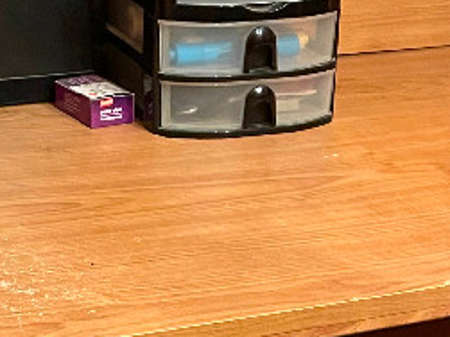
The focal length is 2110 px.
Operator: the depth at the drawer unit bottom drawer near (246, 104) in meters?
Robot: 1.73 meters
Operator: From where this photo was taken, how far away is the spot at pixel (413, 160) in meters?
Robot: 1.71 meters
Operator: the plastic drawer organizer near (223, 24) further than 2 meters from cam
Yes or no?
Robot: no
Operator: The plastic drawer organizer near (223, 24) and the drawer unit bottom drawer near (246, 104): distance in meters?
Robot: 0.07 meters
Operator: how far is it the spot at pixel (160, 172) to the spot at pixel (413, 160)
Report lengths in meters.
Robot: 0.21 meters
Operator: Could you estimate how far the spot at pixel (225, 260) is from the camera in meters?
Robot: 1.51 meters
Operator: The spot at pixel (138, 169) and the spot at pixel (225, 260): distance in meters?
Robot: 0.18 meters
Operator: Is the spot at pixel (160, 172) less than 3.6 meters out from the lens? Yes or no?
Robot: yes
